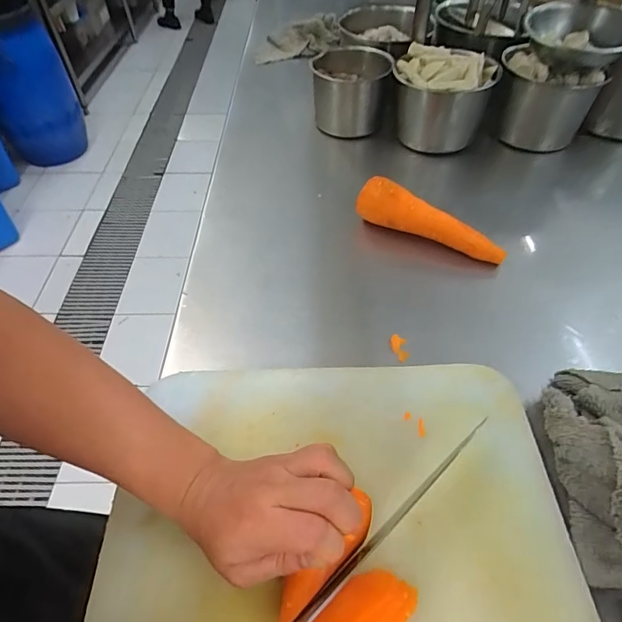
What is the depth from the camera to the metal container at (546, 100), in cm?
67.9
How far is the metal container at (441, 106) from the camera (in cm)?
67.4
